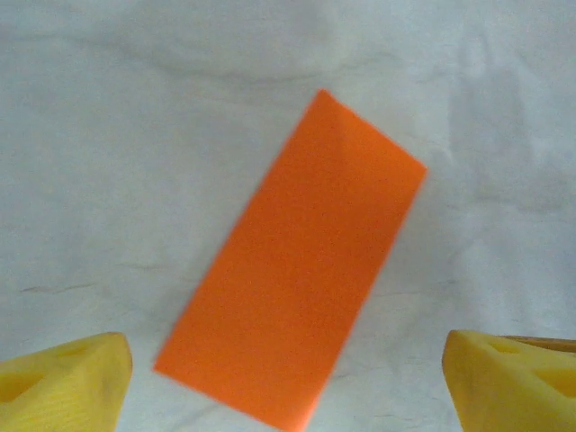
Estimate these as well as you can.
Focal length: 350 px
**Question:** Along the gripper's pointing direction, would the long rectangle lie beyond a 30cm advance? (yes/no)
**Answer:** No.

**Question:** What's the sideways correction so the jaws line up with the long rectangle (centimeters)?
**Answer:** 0.9 right

